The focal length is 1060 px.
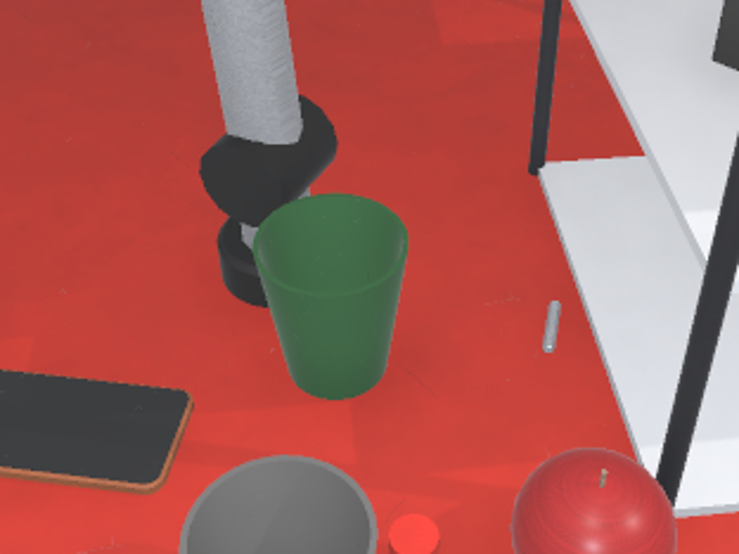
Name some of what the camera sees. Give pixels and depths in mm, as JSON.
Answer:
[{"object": "phone", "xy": [58, 429], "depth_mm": 601}, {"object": "cylinder", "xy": [413, 552], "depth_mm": 516}]

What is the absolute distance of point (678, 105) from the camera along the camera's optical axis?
0.54 meters

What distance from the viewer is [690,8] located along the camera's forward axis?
614 mm

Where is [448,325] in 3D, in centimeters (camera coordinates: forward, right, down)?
(66.4, 5.0, 3.0)

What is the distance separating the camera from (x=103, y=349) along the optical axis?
2.152 ft

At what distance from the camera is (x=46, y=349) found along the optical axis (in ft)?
2.16

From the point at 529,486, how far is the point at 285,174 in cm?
22.3

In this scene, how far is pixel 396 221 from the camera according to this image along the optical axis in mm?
590

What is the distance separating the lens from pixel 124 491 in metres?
0.58

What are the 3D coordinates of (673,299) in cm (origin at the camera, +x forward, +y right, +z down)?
(66.6, 19.2, 1.4)

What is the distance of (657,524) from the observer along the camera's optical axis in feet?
1.59

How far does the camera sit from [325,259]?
63.2 centimetres
